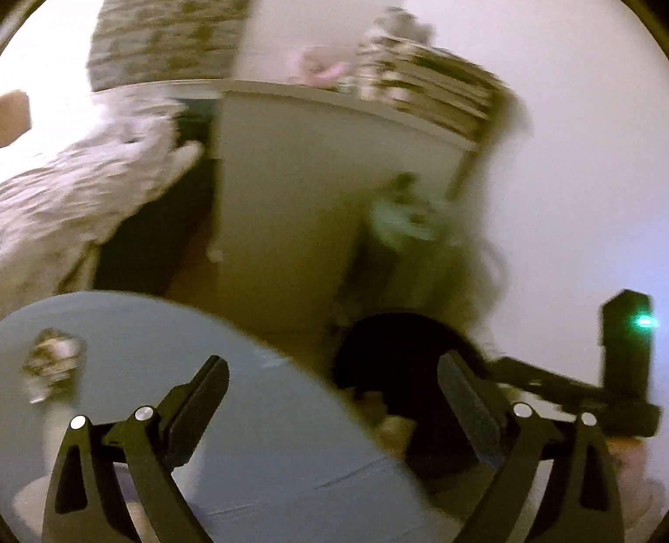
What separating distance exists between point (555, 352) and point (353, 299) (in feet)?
1.502

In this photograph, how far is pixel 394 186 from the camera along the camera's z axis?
1.903 feet

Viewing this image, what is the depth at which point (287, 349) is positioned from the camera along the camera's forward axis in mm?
882

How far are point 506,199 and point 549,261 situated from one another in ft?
0.586

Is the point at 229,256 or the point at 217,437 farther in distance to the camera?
the point at 229,256

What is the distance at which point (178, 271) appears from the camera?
947mm

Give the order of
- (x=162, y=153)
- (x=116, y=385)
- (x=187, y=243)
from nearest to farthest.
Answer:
(x=116, y=385) → (x=162, y=153) → (x=187, y=243)

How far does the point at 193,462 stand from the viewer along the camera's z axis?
0.137 meters

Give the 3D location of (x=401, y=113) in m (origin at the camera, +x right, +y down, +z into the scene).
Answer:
(0.142, -0.337, 0.490)

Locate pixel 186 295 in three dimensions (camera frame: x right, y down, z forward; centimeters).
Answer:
(-53.9, 8.3, 87.3)

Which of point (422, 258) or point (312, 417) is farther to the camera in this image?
point (422, 258)

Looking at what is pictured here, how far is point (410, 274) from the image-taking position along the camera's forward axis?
0.511 meters

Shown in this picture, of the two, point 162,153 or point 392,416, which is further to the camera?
point 162,153

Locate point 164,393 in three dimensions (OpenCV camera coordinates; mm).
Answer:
(-137, 97, 169)

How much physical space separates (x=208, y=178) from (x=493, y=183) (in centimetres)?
124.0

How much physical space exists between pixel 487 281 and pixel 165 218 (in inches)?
38.45

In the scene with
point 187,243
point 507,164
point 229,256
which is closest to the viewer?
point 507,164

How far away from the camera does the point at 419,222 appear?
0.473 meters

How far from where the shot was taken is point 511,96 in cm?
43.2

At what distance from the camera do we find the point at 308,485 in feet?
0.484

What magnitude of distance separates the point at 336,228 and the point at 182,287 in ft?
2.104

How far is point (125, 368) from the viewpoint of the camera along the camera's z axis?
0.169 metres

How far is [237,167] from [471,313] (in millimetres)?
622
